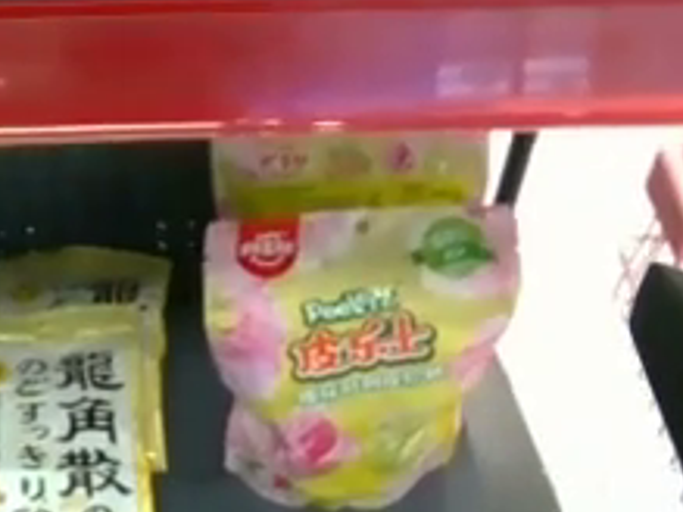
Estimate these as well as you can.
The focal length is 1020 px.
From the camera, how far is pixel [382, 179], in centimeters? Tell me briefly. Approximately 65.0cm.
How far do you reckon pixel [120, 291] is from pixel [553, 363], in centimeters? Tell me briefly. approx 82.0cm
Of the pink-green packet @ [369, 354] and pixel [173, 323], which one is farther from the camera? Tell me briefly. Pixel [173, 323], I'd say.
